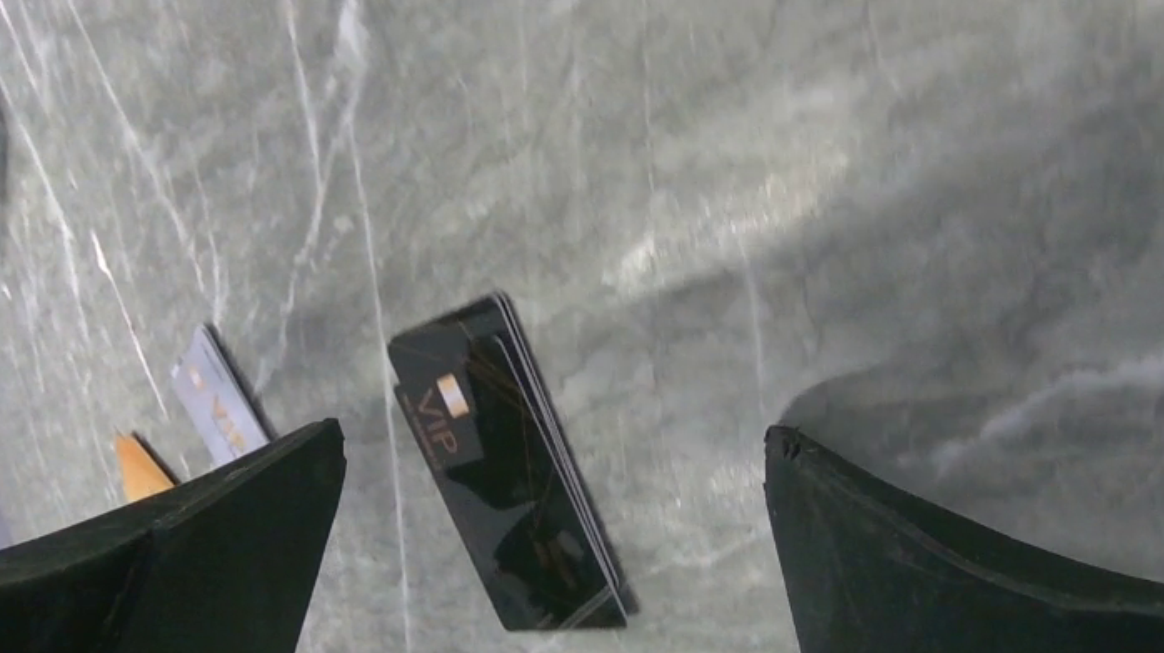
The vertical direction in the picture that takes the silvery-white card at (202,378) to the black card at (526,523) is down.
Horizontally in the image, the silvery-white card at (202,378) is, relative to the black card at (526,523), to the left.
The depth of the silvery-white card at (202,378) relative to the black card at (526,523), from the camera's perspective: farther.
